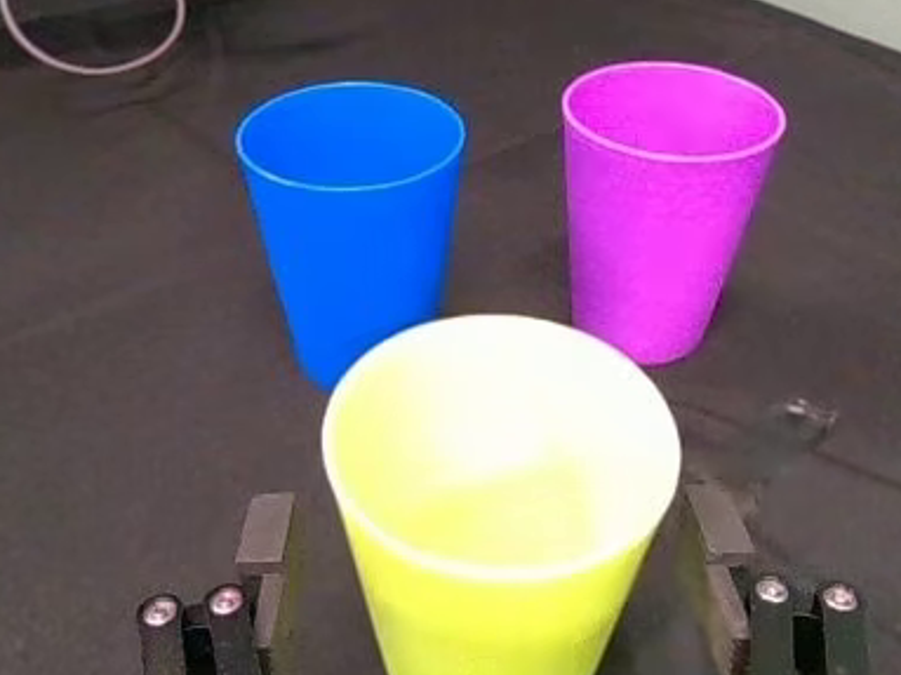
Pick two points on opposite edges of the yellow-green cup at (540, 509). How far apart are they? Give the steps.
Physical size ≈ 5.8 cm
Opposite edges: (343, 524), (674, 499)
Size in the image = √((674 − 343)² + (524 − 499)²) = 332 px
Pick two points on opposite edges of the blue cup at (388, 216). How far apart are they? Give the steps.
Physical size ≈ 5.6 cm
Opposite edges: (266, 252), (458, 197)
Size in the image = √((458 − 266)² + (252 − 197)²) = 200 px
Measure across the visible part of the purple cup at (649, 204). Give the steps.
Physical size ≈ 5.7 cm
Opposite edges: (565, 172), (743, 241)
Size in the image = √((743 − 565)² + (241 − 172)²) = 191 px
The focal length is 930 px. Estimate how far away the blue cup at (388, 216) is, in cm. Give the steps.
Depth = focal length × physical size ÷ size in the image = 930 × 5.6 ÷ 200 = 26.0 cm
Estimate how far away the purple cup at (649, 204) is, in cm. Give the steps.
Depth = focal length × physical size ÷ size in the image = 930 × 5.7 ÷ 191 = 27.8 cm
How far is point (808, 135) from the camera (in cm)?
42.5
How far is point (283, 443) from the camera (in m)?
0.274
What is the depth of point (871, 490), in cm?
25.9
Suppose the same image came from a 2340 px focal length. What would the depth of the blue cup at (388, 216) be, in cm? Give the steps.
Depth = focal length × physical size ÷ size in the image = 2340 × 5.6 ÷ 200 = 65.5 cm
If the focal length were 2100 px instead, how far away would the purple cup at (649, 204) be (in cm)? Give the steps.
Depth = focal length × physical size ÷ size in the image = 2100 × 5.7 ÷ 191 = 62.7 cm
